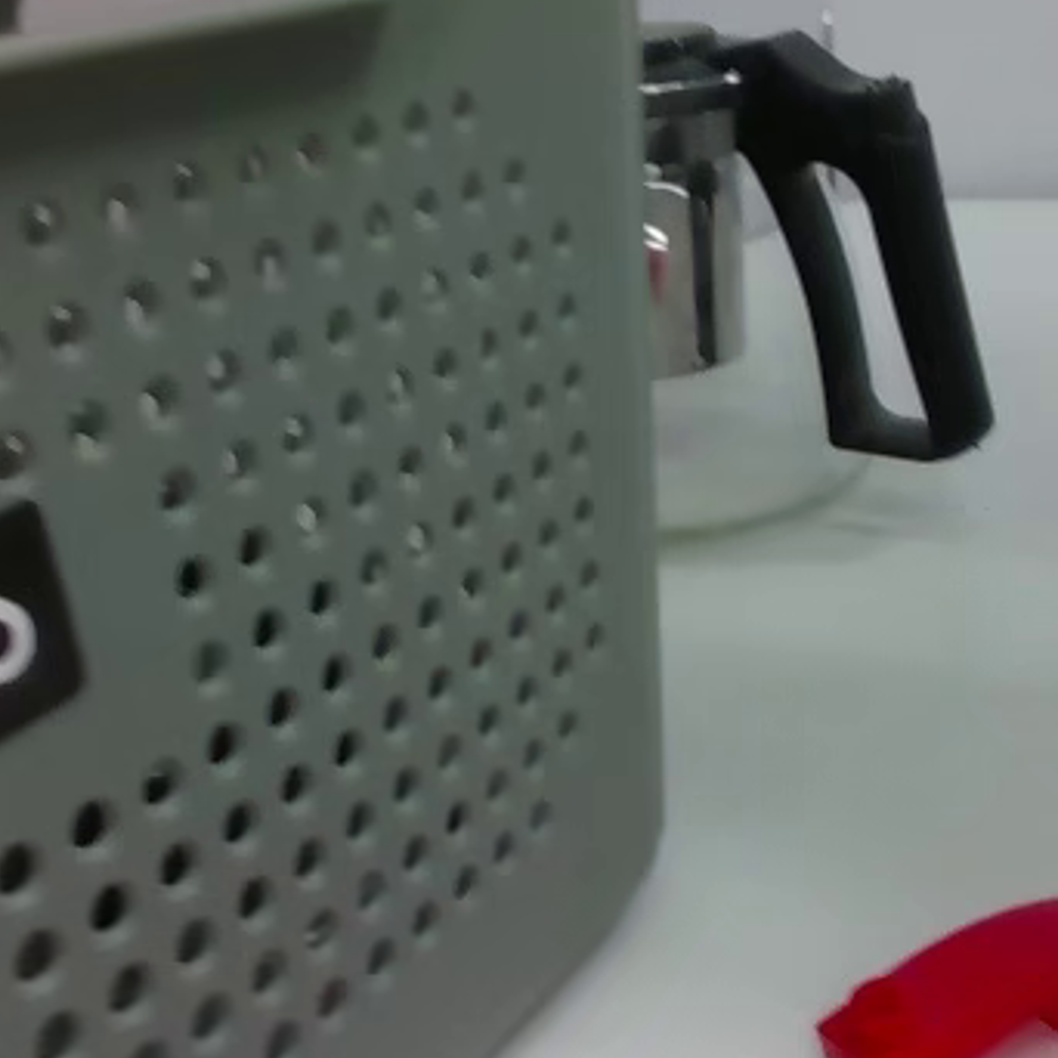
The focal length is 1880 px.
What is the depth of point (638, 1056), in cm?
29.0
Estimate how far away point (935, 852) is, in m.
0.335
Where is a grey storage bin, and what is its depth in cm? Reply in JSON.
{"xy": [106, 734], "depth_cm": 20.0}
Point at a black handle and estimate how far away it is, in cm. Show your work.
Pixel: (808, 116)
Endpoints: (809, 40), (917, 459)
Apparent size = √((917 − 809)² + (459 − 40)²) = 433 px
Physical size ≈ 10.4 cm
Depth = focal length × physical size ÷ apparent size = 1880 × 10.4 ÷ 433 = 45.2 cm
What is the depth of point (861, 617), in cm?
43.4
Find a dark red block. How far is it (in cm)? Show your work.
Pixel: (1044, 960)
Endpoints: (961, 930), (994, 1043)
Apparent size = √((994 − 961)² + (1043 − 930)²) = 118 px
Physical size ≈ 1.8 cm
Depth = focal length × physical size ÷ apparent size = 1880 × 1.8 ÷ 118 = 28.7 cm
